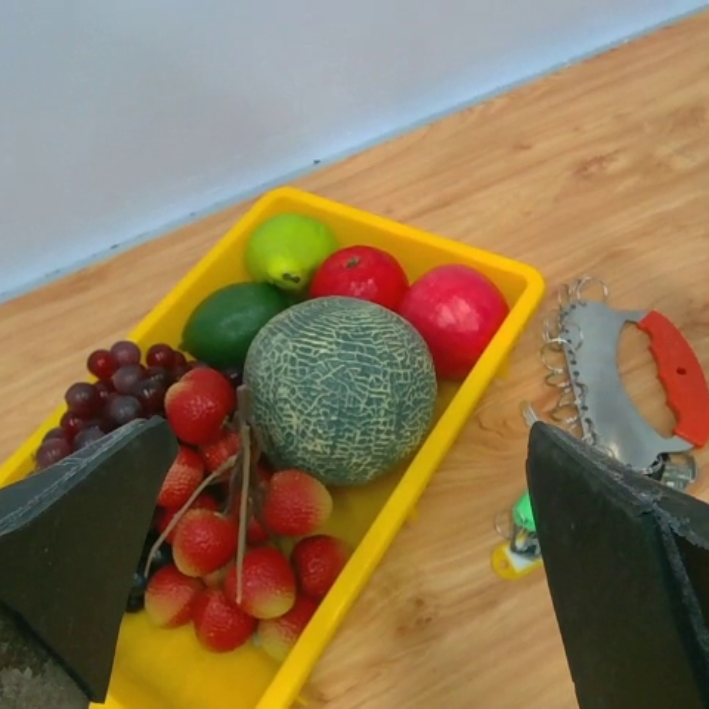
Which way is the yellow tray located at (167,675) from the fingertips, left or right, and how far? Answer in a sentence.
My estimate is 10.5 centimetres to the left.
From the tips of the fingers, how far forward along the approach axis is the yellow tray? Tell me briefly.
1.1 centimetres forward.
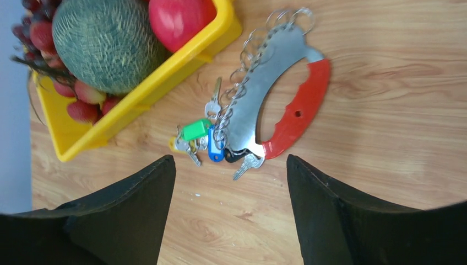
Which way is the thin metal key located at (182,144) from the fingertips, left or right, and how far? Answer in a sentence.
My estimate is 6.1 centimetres to the left.
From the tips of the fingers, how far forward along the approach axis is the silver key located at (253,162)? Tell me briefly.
6.7 centimetres forward.
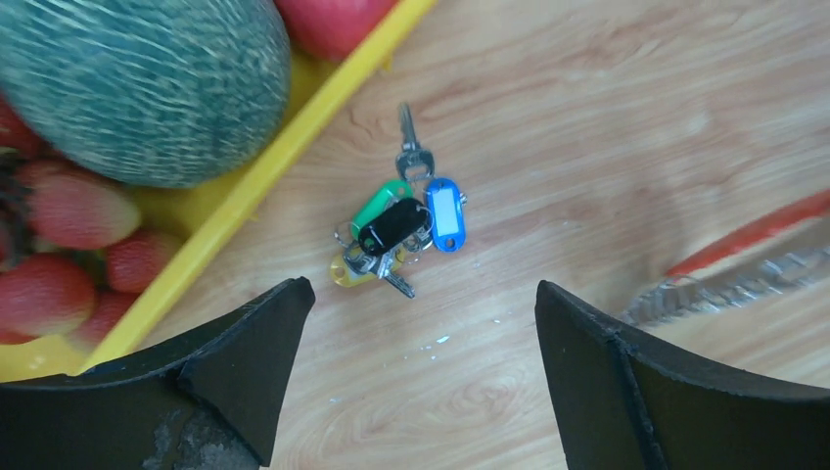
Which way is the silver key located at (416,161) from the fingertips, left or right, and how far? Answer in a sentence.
My estimate is 0.3 centimetres to the left.
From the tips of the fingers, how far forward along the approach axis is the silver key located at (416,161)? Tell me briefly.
13.5 centimetres forward.
